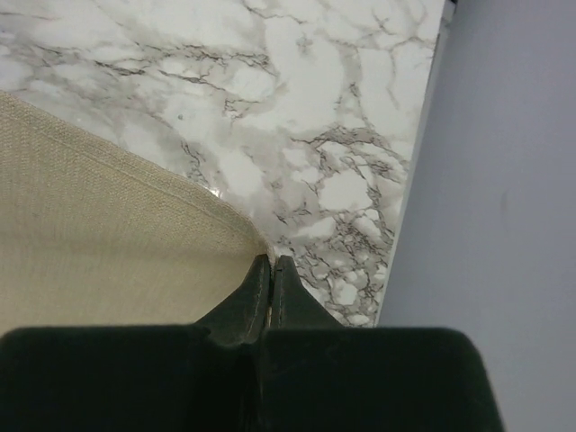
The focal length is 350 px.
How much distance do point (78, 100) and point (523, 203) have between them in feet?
1.15

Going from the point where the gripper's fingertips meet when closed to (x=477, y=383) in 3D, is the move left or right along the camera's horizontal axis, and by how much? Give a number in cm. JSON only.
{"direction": "right", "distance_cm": 2.3}

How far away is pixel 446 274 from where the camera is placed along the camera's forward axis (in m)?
0.35

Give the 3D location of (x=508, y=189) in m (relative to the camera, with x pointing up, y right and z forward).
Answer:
(0.025, 0.195, 0.312)

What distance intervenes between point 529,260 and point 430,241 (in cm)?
9.8

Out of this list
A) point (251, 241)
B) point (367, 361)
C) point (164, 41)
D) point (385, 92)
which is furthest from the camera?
point (385, 92)

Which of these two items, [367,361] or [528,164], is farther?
[528,164]

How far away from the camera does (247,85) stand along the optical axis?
0.28 meters

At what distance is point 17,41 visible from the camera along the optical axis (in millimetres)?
213

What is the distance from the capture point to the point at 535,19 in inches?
12.83

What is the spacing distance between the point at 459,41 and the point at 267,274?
1.327ft

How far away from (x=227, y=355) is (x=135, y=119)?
0.24 metres

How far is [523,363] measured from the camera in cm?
27.2

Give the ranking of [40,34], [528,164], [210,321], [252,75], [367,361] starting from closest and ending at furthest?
[367,361] < [210,321] < [40,34] < [252,75] < [528,164]

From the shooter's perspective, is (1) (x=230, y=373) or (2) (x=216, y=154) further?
(2) (x=216, y=154)

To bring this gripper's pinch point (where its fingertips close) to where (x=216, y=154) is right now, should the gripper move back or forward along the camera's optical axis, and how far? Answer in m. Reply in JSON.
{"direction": "forward", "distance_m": 0.123}

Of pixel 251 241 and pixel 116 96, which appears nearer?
pixel 251 241

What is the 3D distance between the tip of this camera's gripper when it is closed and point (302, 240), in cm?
16.5

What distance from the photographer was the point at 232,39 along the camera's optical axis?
270mm

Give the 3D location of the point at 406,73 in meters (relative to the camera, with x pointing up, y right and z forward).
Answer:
(0.144, 0.115, 0.349)

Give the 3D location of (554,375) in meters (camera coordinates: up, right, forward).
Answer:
(-0.115, 0.192, 0.254)

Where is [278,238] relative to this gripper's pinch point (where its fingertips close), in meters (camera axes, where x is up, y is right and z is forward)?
(0.002, -0.004, 0.153)

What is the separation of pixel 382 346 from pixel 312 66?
0.30 meters

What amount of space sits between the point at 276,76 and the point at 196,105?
0.07 m

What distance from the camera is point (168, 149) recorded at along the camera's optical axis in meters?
0.26

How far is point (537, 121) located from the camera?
30.4cm

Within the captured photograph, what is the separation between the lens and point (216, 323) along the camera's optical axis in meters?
0.08
